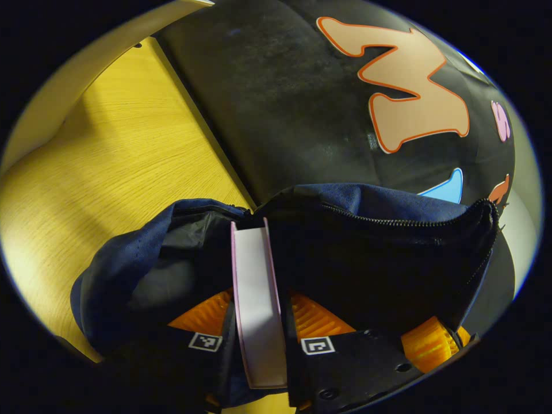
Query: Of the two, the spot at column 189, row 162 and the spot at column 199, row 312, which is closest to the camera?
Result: spot at column 199, row 312
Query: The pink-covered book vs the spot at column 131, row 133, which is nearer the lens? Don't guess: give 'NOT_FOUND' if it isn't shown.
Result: pink-covered book
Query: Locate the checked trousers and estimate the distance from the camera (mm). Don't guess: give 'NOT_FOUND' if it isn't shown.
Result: NOT_FOUND
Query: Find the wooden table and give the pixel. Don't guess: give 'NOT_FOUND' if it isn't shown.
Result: column 118, row 149
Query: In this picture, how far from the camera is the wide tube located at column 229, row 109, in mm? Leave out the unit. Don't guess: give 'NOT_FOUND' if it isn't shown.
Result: NOT_FOUND
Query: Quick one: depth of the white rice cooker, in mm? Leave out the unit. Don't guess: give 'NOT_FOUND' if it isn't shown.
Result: NOT_FOUND
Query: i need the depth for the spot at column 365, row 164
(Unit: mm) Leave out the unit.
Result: 351
